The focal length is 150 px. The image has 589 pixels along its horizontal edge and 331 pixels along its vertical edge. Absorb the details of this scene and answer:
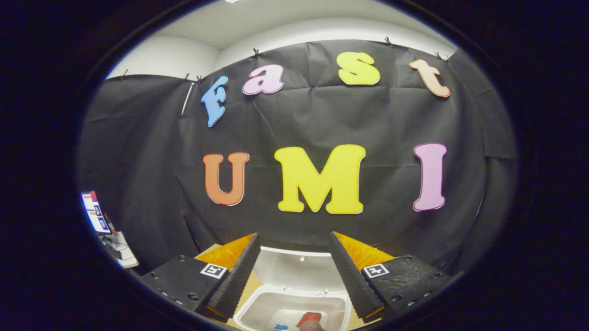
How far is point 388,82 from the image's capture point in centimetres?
42.0

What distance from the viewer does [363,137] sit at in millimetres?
492

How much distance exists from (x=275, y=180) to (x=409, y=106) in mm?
676

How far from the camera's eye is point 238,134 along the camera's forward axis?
664mm

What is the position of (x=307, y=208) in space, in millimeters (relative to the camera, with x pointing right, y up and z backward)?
(47, -171, -581)

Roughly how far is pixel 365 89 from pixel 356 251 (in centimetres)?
63.6

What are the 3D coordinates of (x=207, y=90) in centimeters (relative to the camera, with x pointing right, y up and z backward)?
(-62.0, 64.1, -72.8)

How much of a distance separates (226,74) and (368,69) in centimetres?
85.1

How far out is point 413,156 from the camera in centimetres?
42.5

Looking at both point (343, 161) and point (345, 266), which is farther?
point (343, 161)

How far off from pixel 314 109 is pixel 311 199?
415mm

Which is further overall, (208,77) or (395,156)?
(208,77)

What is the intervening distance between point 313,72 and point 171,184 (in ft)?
3.73

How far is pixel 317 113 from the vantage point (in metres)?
0.54

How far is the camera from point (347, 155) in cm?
51.2

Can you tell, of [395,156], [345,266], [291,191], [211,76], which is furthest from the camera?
[211,76]

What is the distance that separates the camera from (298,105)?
0.56 m

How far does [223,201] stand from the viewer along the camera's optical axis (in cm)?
69.7

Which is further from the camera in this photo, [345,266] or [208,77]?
[208,77]

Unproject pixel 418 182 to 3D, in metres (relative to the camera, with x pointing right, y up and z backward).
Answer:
(0.469, -0.050, -0.418)

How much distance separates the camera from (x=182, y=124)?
769 millimetres

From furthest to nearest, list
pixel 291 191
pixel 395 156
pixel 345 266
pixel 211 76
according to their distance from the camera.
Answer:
pixel 211 76
pixel 291 191
pixel 395 156
pixel 345 266

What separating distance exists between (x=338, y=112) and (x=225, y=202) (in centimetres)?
72.5
